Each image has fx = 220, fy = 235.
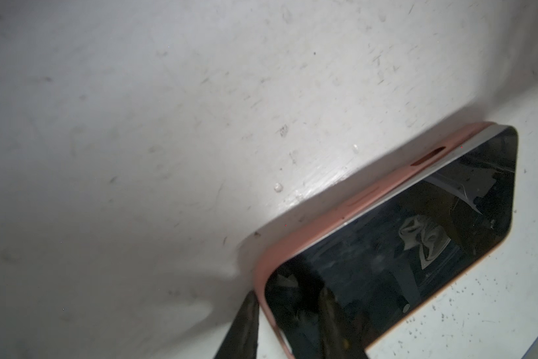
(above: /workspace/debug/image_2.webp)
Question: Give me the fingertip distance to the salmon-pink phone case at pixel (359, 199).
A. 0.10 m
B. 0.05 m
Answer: B

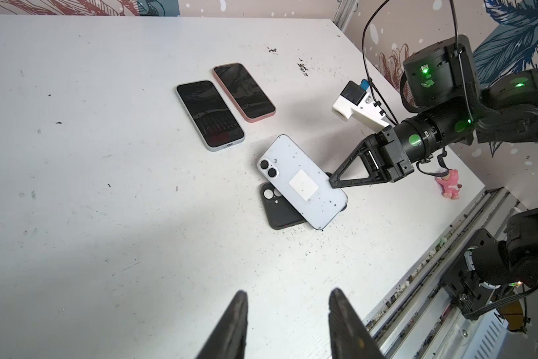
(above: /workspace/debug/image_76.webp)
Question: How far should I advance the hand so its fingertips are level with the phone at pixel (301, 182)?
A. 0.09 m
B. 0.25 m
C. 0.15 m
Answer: B

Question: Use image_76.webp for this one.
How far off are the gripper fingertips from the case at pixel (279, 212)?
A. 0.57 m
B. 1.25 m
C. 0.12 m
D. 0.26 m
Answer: D

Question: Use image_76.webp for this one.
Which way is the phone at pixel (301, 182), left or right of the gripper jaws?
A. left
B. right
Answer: B

